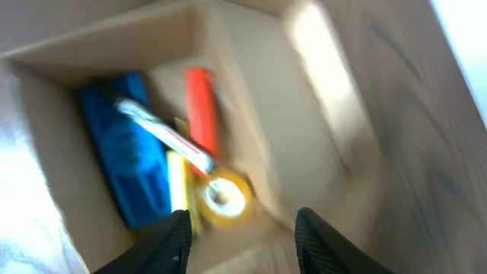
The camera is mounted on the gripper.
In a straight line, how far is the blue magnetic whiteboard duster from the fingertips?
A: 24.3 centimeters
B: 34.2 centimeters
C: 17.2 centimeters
C: 17.2 centimeters
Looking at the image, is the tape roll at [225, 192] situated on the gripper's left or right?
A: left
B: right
A: left
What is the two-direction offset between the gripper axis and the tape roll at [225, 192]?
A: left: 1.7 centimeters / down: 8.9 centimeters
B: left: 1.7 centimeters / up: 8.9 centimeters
A: left: 1.7 centimeters / down: 8.9 centimeters
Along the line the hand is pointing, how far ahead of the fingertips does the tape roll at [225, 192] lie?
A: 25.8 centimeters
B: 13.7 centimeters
B: 13.7 centimeters
